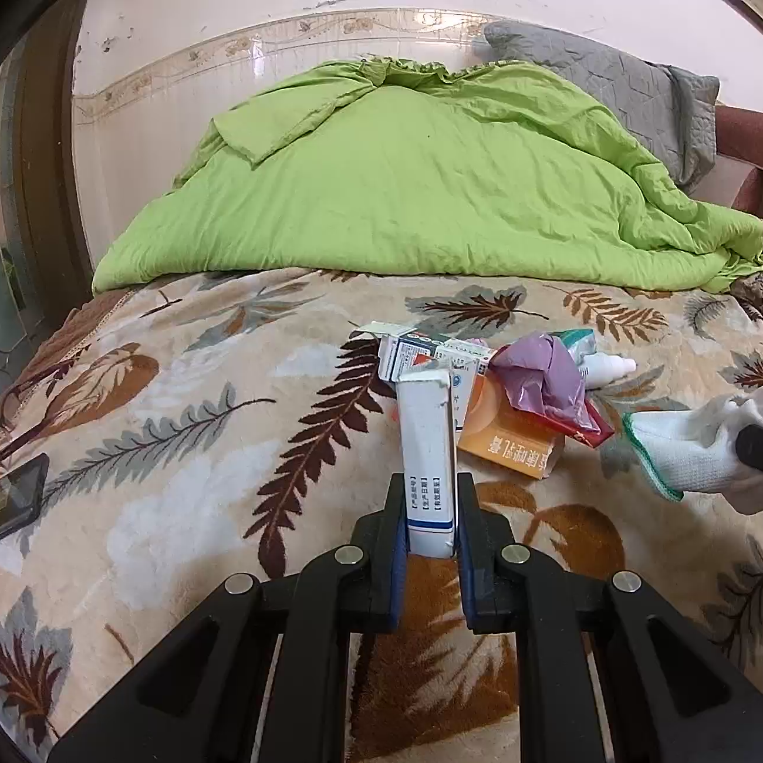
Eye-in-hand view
<question>Looking at the picture, what's the actual width of the small white box at [422, 388]? Roughly is fine.</question>
<answer>13mm or so.</answer>
<question>Is it the small white box at [422, 388] or the leaf-patterned blanket at [217, 433] that's closer to the camera?</question>
<answer>The small white box.</answer>
<question>What's the spatial distance between the small white box at [422, 388] and the leaf-patterned blanket at [217, 433]? Roughly is fine.</question>
<answer>approx 192mm</answer>
